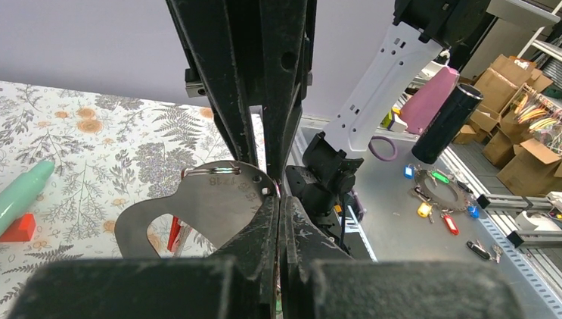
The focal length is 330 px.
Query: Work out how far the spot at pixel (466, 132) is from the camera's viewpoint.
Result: The depth is 311.8 centimetres.
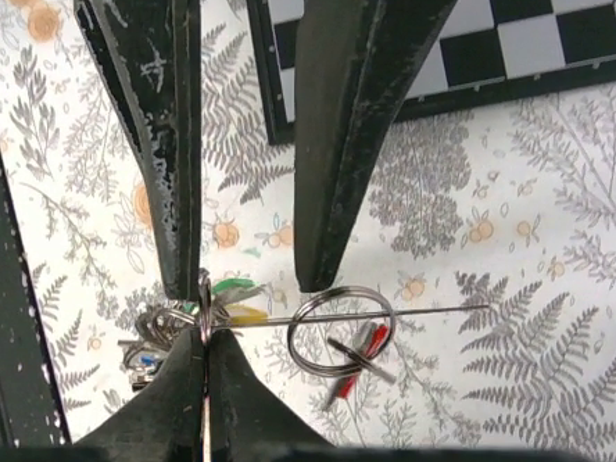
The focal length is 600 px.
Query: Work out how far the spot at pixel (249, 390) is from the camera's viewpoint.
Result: The depth is 9.8 centimetres.
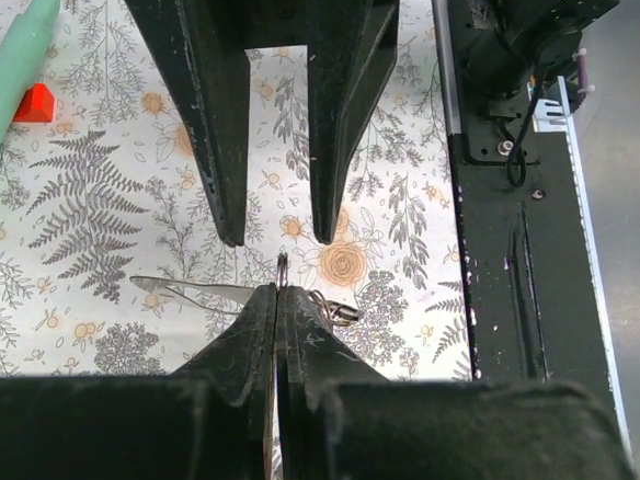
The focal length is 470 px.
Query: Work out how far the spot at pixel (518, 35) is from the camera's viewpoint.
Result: The depth is 37.2 centimetres.
